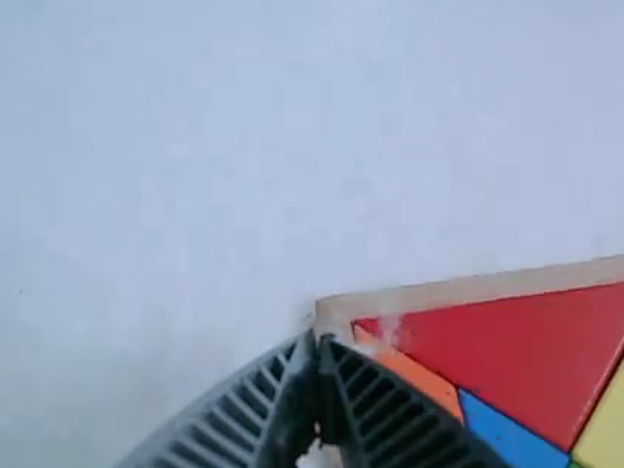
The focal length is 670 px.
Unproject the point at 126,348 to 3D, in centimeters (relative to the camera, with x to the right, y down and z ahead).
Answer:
(-5.3, 3.3, 19.6)

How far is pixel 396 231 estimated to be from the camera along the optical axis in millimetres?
219

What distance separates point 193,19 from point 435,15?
10.4cm

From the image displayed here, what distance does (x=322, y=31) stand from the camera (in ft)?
0.929

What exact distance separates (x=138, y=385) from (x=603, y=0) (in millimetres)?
256

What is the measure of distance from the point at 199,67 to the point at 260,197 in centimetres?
7.3

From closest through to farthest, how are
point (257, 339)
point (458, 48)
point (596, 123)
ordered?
point (257, 339) < point (596, 123) < point (458, 48)

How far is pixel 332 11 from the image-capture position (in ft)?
0.957

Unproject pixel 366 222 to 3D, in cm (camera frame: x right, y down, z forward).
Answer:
(1.8, -0.4, 22.1)

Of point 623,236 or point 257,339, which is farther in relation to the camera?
point 623,236

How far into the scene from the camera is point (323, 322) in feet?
0.652

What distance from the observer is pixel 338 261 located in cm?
21.2

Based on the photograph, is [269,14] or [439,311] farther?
[269,14]

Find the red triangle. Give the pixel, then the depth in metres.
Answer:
(525,345), 0.192 metres

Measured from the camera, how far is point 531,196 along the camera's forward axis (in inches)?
8.95

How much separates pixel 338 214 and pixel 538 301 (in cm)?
7.0

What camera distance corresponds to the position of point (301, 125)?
0.250 metres

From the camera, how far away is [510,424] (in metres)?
0.178
